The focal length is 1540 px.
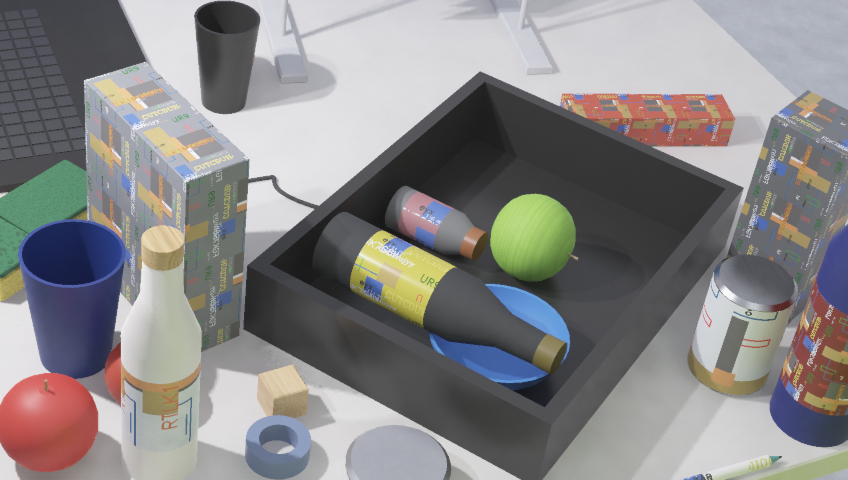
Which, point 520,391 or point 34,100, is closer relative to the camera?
point 520,391

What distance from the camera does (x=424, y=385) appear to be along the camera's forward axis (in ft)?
4.190

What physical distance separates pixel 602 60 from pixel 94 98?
0.698 metres

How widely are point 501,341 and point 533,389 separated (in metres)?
0.080

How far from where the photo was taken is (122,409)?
119.1 cm

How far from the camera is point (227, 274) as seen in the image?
130.3cm

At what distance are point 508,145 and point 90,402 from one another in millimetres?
582

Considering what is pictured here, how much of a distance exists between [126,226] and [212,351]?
0.131m

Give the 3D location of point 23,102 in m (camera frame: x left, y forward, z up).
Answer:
(0.407, 1.567, 0.140)

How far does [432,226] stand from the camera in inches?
57.21

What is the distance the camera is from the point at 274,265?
1.337 m

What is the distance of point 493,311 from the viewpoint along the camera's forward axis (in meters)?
1.296

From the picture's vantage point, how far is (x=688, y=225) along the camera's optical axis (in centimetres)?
153.9

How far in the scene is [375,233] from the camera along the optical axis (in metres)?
1.338

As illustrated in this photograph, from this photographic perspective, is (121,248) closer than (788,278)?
Yes

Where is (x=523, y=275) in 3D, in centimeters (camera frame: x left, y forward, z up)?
(-9.2, 142.9, -3.3)

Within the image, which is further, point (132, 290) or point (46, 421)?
point (132, 290)

